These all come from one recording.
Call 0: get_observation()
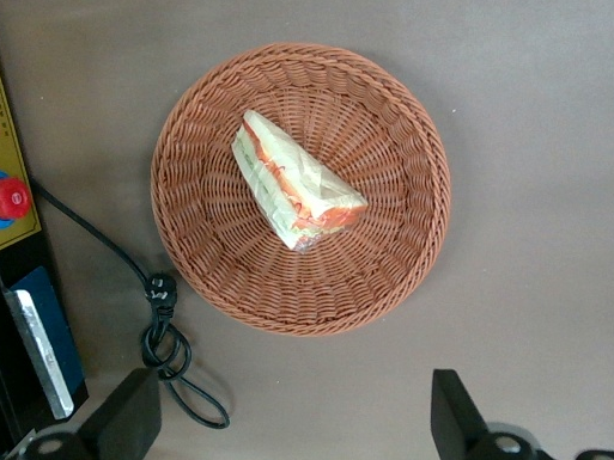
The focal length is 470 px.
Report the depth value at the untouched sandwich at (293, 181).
39.4 centimeters

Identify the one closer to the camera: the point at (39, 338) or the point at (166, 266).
The point at (39, 338)

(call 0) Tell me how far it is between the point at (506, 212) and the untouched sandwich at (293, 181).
24.3 centimeters

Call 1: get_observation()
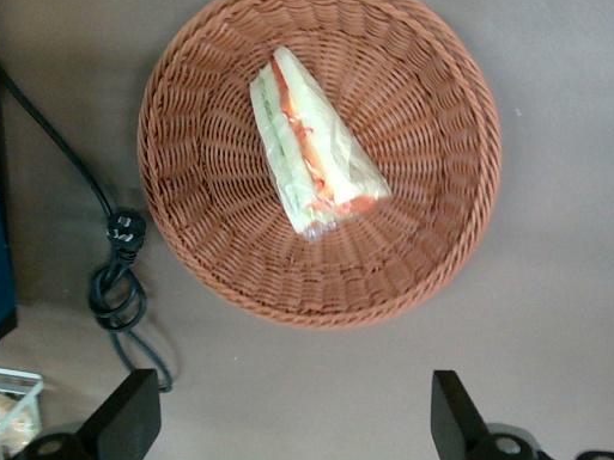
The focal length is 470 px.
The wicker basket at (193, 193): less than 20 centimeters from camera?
No

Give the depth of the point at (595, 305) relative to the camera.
43.9 centimeters

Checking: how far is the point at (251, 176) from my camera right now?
42.4 centimeters

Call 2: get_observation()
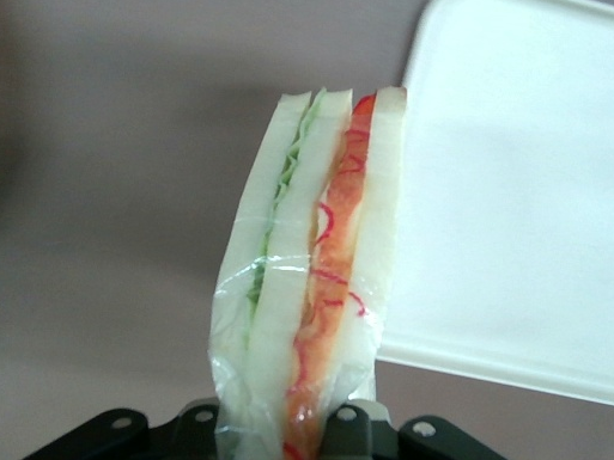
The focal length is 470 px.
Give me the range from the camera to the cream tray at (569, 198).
30.2 centimeters

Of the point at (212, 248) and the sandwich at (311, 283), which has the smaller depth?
The sandwich at (311, 283)

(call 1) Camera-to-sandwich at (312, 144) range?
31.9 centimeters

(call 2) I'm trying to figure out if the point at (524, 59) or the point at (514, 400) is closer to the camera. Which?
The point at (524, 59)

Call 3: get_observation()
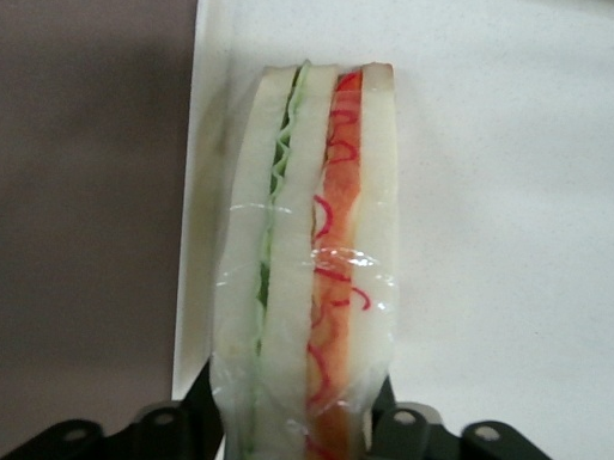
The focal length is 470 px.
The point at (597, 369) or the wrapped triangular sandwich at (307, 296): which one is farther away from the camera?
The point at (597, 369)

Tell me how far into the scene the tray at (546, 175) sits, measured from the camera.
18.3 centimeters

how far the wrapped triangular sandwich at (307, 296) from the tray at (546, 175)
12.2 centimeters

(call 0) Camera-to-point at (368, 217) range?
49.0 centimeters

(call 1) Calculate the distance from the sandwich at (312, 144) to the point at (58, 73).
26.3 centimeters

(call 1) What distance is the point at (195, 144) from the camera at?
42.3 centimeters

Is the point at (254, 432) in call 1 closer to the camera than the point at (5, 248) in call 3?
No

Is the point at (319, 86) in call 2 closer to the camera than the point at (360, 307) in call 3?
No

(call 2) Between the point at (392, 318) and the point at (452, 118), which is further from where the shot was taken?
The point at (392, 318)

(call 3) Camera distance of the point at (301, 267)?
12.3 centimeters

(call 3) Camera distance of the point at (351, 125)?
14.0 centimeters

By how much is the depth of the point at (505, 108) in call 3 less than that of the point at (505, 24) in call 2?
9.1 centimeters

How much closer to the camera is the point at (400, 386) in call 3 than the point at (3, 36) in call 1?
19.8 centimeters

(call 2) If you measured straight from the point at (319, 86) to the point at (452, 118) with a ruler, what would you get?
8.6 centimeters

